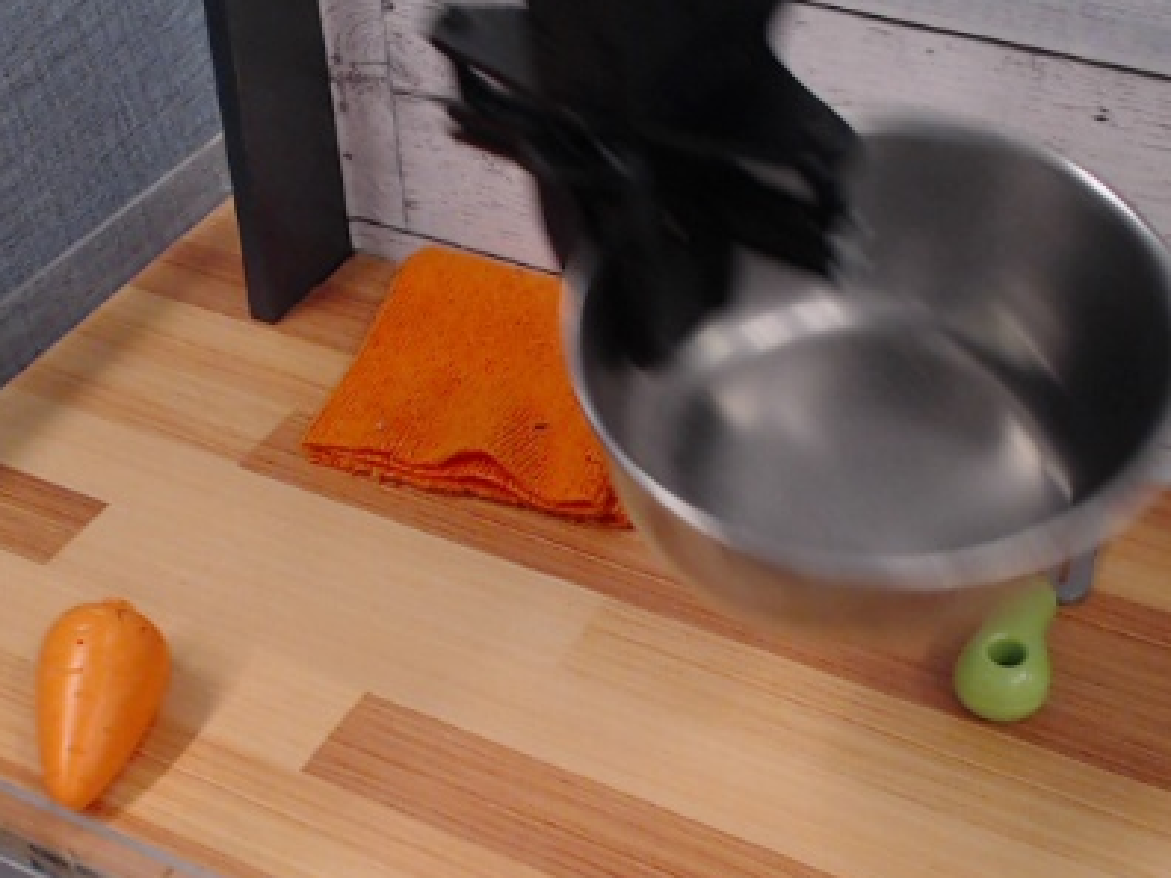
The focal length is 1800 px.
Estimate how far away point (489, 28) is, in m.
0.365
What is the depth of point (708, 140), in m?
0.333
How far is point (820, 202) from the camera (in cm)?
33.4
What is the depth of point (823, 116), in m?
0.332
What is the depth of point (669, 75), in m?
0.334
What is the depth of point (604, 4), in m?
0.319
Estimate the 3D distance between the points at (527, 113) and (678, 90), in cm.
4.9
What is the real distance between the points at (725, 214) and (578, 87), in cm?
3.7
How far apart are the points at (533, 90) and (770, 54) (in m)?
0.046
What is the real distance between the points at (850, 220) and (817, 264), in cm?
1.0
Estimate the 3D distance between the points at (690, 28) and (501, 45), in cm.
4.7
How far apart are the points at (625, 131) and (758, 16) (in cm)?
3.7
